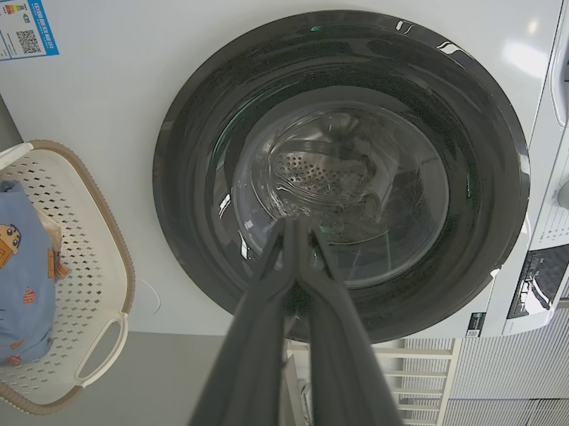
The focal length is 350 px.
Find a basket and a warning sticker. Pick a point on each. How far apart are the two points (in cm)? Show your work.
Basket: at (38, 386), depth ≈ 39.7 cm
Warning sticker: at (10, 20), depth ≈ 38.2 cm
Gap in the image plane ≈ 42.7 cm
Depth gap = 39.7 − 38.2 = 1.5 cm
Distance = √(gap in the image plane² + depth gap²) = √(42.7² + 1.5²) = 42.7 cm
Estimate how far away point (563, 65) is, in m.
0.365
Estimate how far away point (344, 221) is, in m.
0.532
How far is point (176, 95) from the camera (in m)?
0.384
